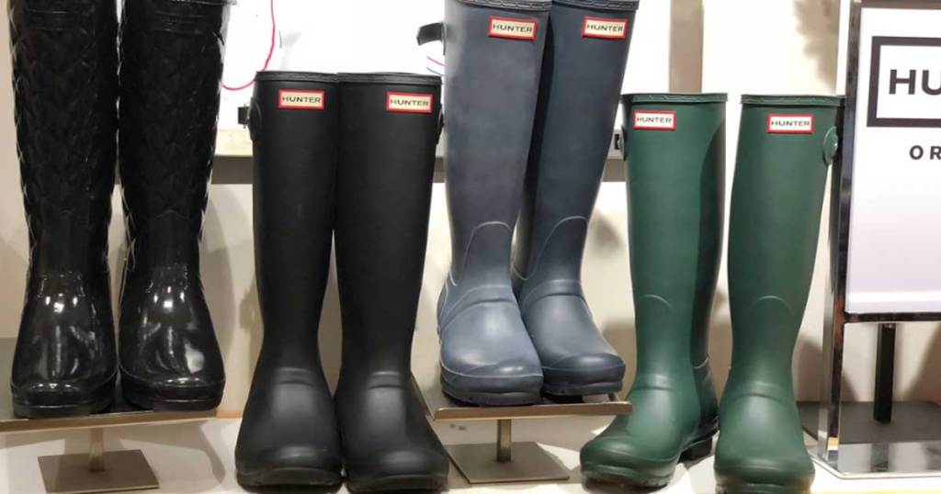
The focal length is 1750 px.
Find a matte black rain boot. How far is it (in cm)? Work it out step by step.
Location: (291, 283)
Edge pixels: (286, 484), (295, 74)
Size in pixels = sqrt((295 - 286)**2 + (484 - 74)**2) = 410 px
Actual size ~ 39.4 cm
Depth = focal length * actual size / size in pixels = 1750 * 39.4 / 410 = 168.2 cm
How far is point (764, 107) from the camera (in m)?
1.741
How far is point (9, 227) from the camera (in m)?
1.949
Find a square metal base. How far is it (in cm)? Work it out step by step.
Location: (96, 481)
Edge pixels: (42, 474), (153, 472)
Size in pixels = sqrt((153 - 42)**2 + (474 - 472)**2) = 111 px
Actual size ~ 11.0 cm
Depth = focal length * actual size / size in pixels = 1750 * 11.0 / 111 = 173.4 cm
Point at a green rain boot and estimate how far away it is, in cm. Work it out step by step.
Location: (669, 286)
Edge pixels: (652, 487), (683, 94)
Size in pixels = sqrt((683 - 652)**2 + (487 - 94)**2) = 394 px
Actual size ~ 40.5 cm
Depth = focal length * actual size / size in pixels = 1750 * 40.5 / 394 = 179.9 cm
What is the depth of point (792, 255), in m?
1.763
